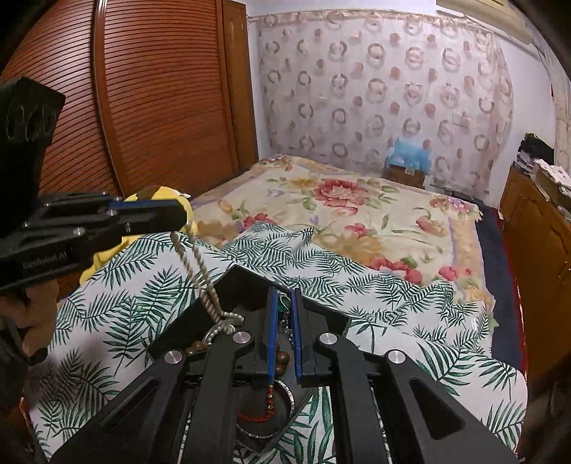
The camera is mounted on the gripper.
Query: Give me the range from the camera to point (315, 240). (in cm) Just the number.
Result: 74.2
Query: camera to the floral bedspread located at (343, 214) distance pls
(in cm) Just the number.
Result: 88.2
Query: Which would the camera see as farther away: the slatted wardrobe located at (161, 107) or point (111, 136)?
Result: slatted wardrobe located at (161, 107)
Query: Any black tray in view? Write 1 for yes and 0 for no.
Result: 1
Query: Compute the norm of the vector from point (168, 265) to point (446, 360). (in cm) Just the number.
Result: 38.6
Query: what's the real distance the fern-print cloth located at (118, 314) to point (396, 246)
(in cm) Just the number.
Result: 79.3
